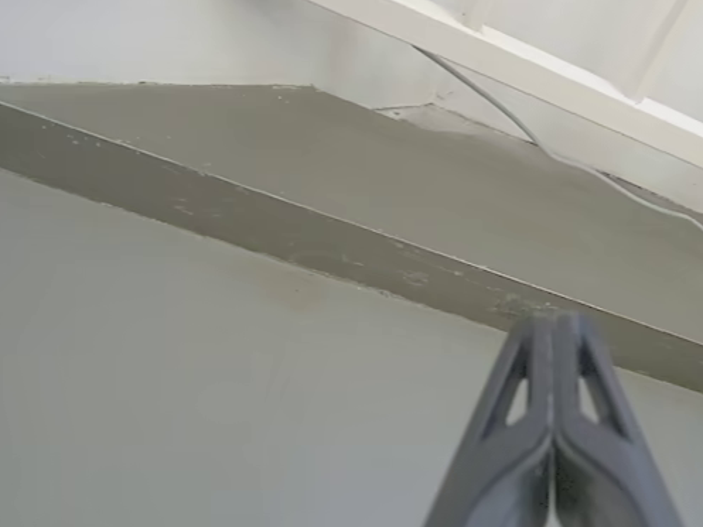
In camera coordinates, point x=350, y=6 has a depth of 716 mm.
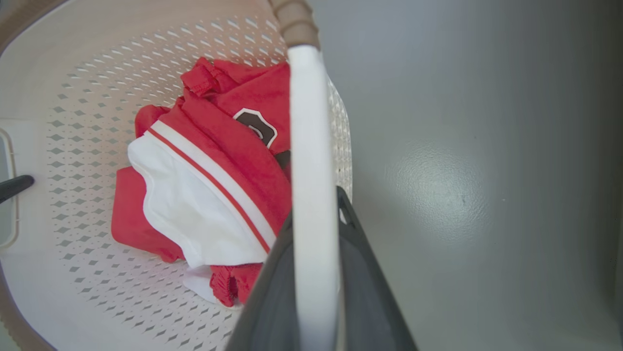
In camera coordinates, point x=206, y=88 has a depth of 181 mm.
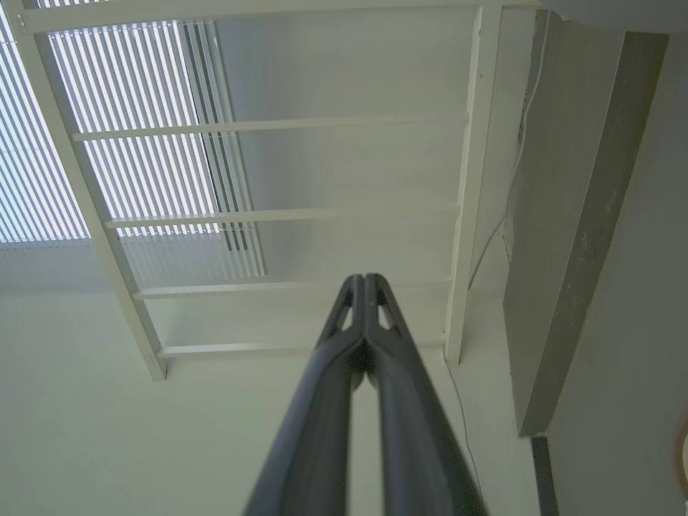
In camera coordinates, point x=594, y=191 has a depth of 598 mm.
